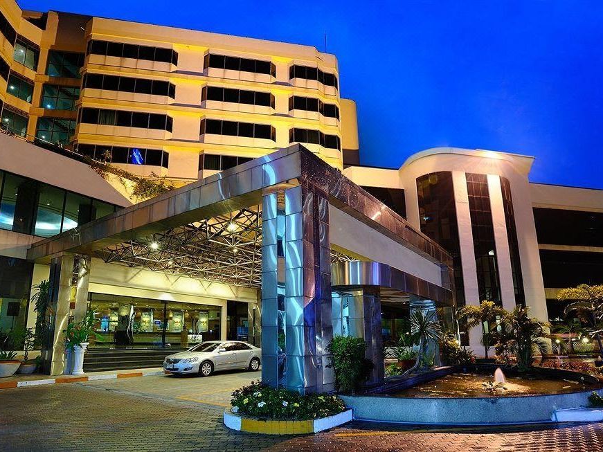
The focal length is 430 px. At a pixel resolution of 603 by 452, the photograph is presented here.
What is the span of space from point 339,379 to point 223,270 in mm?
16770

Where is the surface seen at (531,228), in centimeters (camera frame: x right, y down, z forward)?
(2088, 18, 3842)

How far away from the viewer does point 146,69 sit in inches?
1420

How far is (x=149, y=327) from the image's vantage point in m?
27.8

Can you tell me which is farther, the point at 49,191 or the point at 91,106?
the point at 91,106

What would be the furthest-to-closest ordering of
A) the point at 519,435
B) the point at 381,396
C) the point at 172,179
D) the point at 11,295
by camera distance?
the point at 172,179, the point at 11,295, the point at 381,396, the point at 519,435

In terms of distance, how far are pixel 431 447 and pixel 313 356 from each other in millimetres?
2959

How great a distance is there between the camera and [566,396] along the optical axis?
8.83 m

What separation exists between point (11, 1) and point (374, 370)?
39.4m

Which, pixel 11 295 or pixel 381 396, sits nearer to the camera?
pixel 381 396

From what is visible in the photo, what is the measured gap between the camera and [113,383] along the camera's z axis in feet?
52.1

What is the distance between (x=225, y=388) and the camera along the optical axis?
569 inches

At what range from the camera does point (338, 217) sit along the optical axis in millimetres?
12224

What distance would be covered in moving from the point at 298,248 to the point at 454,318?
49.1 feet

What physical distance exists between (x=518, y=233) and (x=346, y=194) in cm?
3206

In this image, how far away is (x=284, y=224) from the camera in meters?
9.63

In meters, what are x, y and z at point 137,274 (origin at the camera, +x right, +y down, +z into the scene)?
(-9.20, 2.72, 24.40)

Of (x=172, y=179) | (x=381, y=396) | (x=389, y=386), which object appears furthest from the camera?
(x=172, y=179)

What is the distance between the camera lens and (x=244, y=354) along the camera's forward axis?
2084 cm

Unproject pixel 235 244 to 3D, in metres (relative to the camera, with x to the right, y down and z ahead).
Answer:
(-2.72, 0.77, 17.73)

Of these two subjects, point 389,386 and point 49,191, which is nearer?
point 389,386

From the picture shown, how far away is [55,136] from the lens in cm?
3746

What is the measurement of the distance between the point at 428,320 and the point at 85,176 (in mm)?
17890
